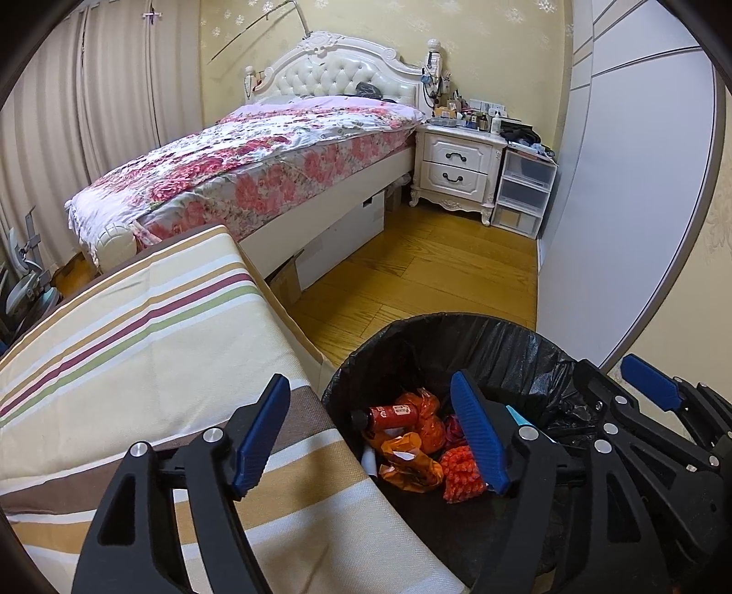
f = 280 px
How far is it from the surface at [267, 361] over to the surface at [390, 221]? Measure in cm. No need to be exact. Reply in plain English. It's about 155cm.
Could you work out the distance between the surface at [560, 227] and the surface at [253, 462]? Measure in cm. No need to be exact. Reply in plain English. I'd say 133cm.
Based on this photo, what's the distance between the surface at [356, 512] and the surface at [157, 326]? Measure in cm. No need to be exact. Reply in plain English. Roughly 19cm in a straight line.
In this photo, does the surface at [253, 462] lie less than 3cm from the point the shot was taken from? (Y/N) N
